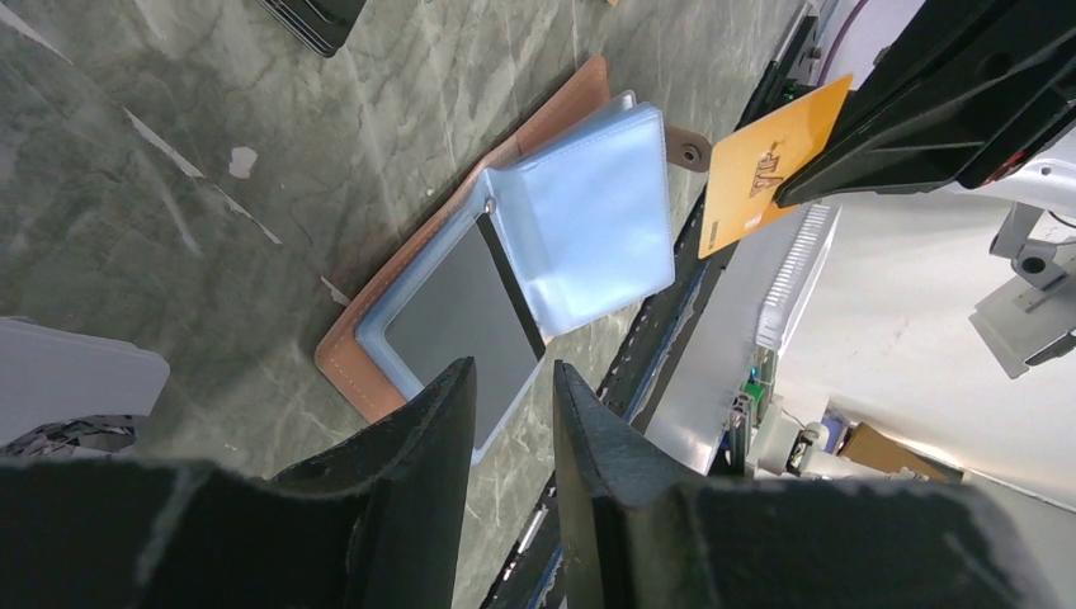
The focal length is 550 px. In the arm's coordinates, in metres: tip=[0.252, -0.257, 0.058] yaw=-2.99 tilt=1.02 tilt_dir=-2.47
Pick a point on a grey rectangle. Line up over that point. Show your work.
Grey rectangle: pixel (463, 311)
Going straight down, the gripper lands at: (416, 332)
Error right in the image ≈ 0.021 m
Error up in the image ≈ -0.001 m
Image right, in the arm's axes = (cos(yaw), sin(yaw)) = (cos(-2.99), sin(-2.99)) = (-0.989, -0.151)
Image up, in the arm's axes = (-sin(yaw), cos(yaw)) = (0.151, -0.989)
Move = error right · image right + error up · image up = 0.021 · (-0.989, -0.151) + (-0.001) · (0.151, -0.989) = (-0.021, -0.002) m
Target = tip + move = (0.252, -0.257) + (-0.021, -0.002) = (0.231, -0.259) m
Distance to move = √((-0.021)² + (-0.002)²) = 0.021 m
Already lined up (within 0.02 m)? 0.021 ≥ 0.02, so no
